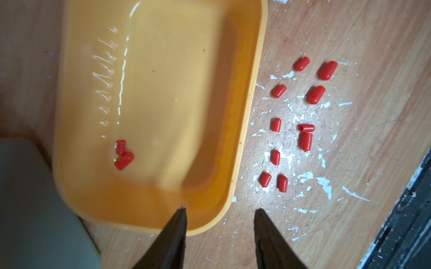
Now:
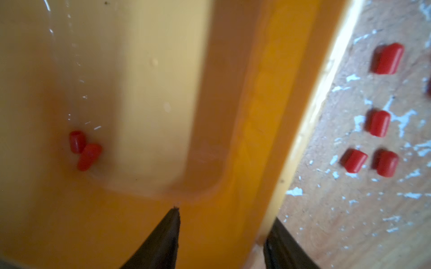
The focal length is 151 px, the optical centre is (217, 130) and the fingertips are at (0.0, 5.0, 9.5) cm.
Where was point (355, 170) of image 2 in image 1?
[265, 185]
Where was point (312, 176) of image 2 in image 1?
[243, 188]
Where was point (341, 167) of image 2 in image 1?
[259, 184]
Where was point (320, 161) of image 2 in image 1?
[247, 177]
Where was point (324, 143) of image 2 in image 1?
[249, 166]
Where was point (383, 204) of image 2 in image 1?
[286, 216]
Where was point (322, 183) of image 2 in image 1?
[249, 194]
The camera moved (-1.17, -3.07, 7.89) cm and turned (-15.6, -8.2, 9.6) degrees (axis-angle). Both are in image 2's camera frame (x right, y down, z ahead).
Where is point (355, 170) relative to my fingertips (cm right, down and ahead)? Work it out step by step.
In image 1: (265, 185)
Lens distortion: small
Corrected for the turn = (265, 185) rotated by (15.6, 8.2, -9.6) degrees = (292, 133)
Disparity in x = 292 - 355 = -63 px
Pixels from centre = 292 - 217 = 75 px
Depth = (focal length * move right - pixels from centre * move ahead) / disparity = (151 * (-1.17) - 75 * 7.89) / (-63) = (-176.67 - 591.75) / (-63) = -768.42 / (-63) = 12.2 cm
Right of the camera = (x - centre x) * depth / focal length = (355 - 217) * 12.2 / 151 = 11.1 cm
Down from the camera = (y - centre y) * depth / focal length = (170 - 130) * 12.2 / 151 = 3.2 cm
Offset = (right, down, depth) - fingertips = (11.1, 3.2, 12.2) - (0.0, 5.0, 9.5) = (11.1, -1.8, 2.7) cm
If I closed now, would that point be between the fingertips? no
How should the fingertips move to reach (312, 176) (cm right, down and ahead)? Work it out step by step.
In image 1: (243, 188)
Lens distortion: small
Corrected for the turn = (243, 188) rotated by (15.6, 8.2, -9.6) degrees = (270, 139)
Disparity in x = 270 - 312 = -42 px
Pixels from centre = 270 - 217 = 53 px
Depth = (focal length * move right - pixels from centre * move ahead) / disparity = (151 * (-1.17) - 53 * 7.89) / (-42) = (-176.67 - 418.17) / (-42) = -594.84 / (-42) = 14.2 cm
Right of the camera ~ 9.0 cm
Down from the camera ~ 4.0 cm
Offset = (right, down, depth) - fingertips = (9.0, 4.0, 14.2) - (0.0, 5.0, 9.5) = (9.0, -1.0, 4.7) cm
If I closed now, would that point be between the fingertips? no
